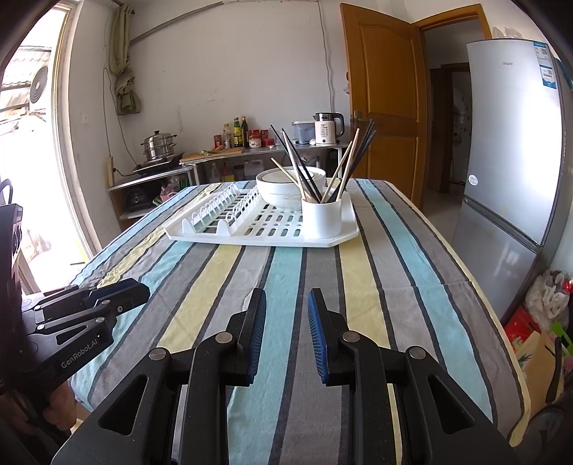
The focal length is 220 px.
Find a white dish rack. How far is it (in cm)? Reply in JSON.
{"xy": [239, 207], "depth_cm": 46.9}
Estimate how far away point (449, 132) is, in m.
2.231
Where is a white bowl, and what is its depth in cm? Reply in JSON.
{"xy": [277, 189], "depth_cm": 42.6}
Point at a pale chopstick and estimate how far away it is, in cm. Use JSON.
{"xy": [347, 170], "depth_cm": 33.4}
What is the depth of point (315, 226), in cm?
35.4
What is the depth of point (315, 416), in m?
0.137
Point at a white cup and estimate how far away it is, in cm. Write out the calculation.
Position in the image: (321, 218)
Edges: (302, 219), (341, 219)
Apparent span = 341 − 302 = 39 px
Real span ≈ 6.4 cm
Depth = focal length × real span ÷ apparent span = 220 × 6.4 ÷ 39 = 36.1 cm
